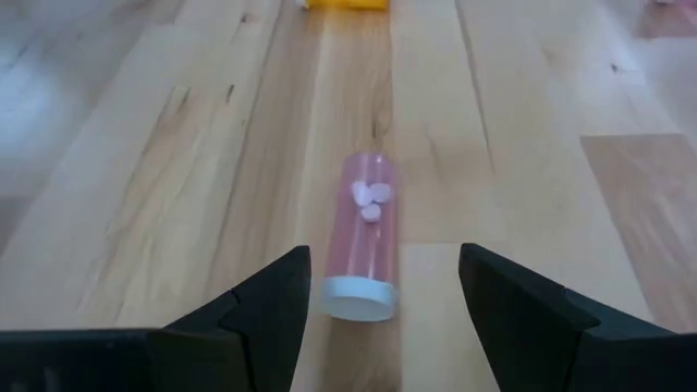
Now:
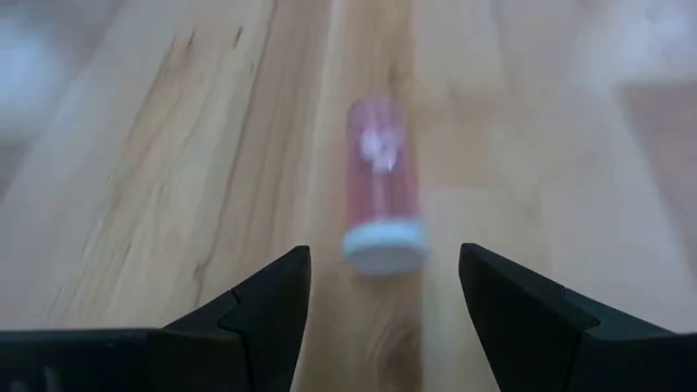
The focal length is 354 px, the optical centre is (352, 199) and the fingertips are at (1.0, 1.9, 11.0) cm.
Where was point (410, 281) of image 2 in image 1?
[387, 334]
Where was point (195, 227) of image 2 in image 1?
[186, 282]
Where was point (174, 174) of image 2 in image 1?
[167, 232]
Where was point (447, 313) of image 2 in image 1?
[420, 364]
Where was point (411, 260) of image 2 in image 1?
[388, 316]
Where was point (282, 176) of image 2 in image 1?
[270, 231]
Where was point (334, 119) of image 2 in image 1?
[320, 171]
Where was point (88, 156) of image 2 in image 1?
[86, 209]
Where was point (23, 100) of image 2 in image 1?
[25, 151]
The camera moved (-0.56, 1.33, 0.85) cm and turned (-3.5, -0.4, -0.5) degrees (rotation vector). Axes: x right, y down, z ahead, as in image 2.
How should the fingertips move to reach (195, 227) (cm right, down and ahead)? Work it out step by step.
Same point in image 1: (186, 282)
Lens distortion: small
Corrected for the turn = (186, 282) rotated by (3.5, 0.4, 0.5) degrees = (190, 258)
Shift in y = 258 - 227 = 31 px
Pixels from centre = 258 - 199 = 59 px
Depth = (focal length * move down - pixels from centre * move ahead) / shift = (354 * 1.33 - 59 * 0.85) / 31 = (470.82 - 50.15) / 31 = 420.67 / 31 = 13.6 cm
Right of the camera = (x - centre x) * depth / focal length = (195 - 352) * 13.6 / 354 = -6.0 cm
Down from the camera = (y - centre y) * depth / focal length = (227 - 199) * 13.6 / 354 = 1.1 cm
Offset = (right, down, depth) - fingertips = (-6.0, 1.1, 13.6) - (1.0, 1.9, 11.0) = (-7.0, -0.8, 2.6) cm
Between the fingers? no
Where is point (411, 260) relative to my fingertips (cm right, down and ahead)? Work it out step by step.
Same point in image 1: (388, 316)
Lens distortion: small
Corrected for the turn = (388, 316) rotated by (3.5, 0.4, 0.5) degrees = (389, 293)
Shift in y = 293 - 260 = 33 px
Pixels from centre = 293 - 199 = 94 px
Depth = (focal length * move down - pixels from centre * move ahead) / shift = (354 * 1.33 - 94 * 0.85) / 33 = (470.82 - 79.9) / 33 = 390.92 / 33 = 11.8 cm
Right of the camera = (x - centre x) * depth / focal length = (411 - 352) * 11.8 / 354 = 2.0 cm
Down from the camera = (y - centre y) * depth / focal length = (260 - 199) * 11.8 / 354 = 2.0 cm
Offset = (right, down, depth) - fingertips = (2.0, 2.0, 11.8) - (1.0, 1.9, 11.0) = (1.0, 0.1, 0.8) cm
Between the fingers? maybe
